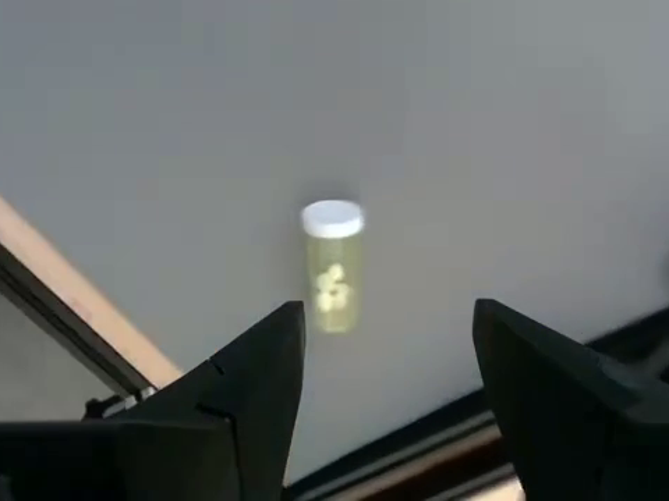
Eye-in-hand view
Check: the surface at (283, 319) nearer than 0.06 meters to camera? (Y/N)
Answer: N
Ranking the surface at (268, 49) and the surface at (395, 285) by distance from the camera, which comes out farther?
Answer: the surface at (395, 285)
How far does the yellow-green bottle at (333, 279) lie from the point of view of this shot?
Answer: 0.214 meters
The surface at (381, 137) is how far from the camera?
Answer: 0.199 meters
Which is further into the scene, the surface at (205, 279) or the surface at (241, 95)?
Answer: the surface at (205, 279)
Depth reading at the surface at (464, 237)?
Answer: 0.223 meters
